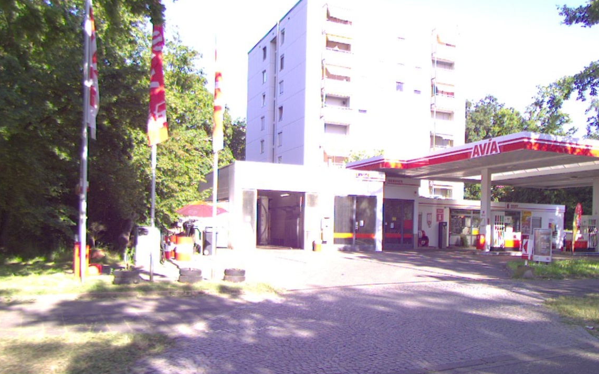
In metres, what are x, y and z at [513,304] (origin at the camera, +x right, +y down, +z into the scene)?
(4.60, 2.44, 10.90)

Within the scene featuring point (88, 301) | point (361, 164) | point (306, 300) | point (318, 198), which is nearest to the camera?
point (88, 301)

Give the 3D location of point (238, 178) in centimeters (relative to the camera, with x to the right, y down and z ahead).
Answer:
(-309, -41, 2648)

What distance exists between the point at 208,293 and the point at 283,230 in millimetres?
20919

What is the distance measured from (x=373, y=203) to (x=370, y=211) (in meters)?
0.67

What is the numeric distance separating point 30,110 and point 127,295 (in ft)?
18.8

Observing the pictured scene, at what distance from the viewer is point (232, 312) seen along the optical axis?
9.29 meters

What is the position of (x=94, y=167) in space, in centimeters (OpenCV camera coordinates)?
(-740, -64, 1893)

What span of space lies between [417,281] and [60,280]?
909cm

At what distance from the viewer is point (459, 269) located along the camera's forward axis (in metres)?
17.9

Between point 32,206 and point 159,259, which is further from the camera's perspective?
point 159,259

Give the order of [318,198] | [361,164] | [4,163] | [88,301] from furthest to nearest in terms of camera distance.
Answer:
[361,164] > [318,198] > [4,163] > [88,301]

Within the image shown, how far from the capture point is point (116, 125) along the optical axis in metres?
15.9

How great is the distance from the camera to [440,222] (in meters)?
34.6

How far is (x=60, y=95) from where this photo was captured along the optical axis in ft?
52.3

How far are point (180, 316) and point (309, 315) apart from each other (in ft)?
7.59

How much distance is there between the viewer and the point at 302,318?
9131 millimetres

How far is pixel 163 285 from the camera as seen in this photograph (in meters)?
11.5

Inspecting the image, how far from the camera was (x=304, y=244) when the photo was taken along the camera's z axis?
2779cm

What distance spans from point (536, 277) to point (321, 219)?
44.3ft

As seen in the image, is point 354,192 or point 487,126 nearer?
point 354,192

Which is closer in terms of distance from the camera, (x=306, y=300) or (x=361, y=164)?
(x=306, y=300)

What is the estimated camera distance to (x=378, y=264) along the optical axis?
19.1 metres
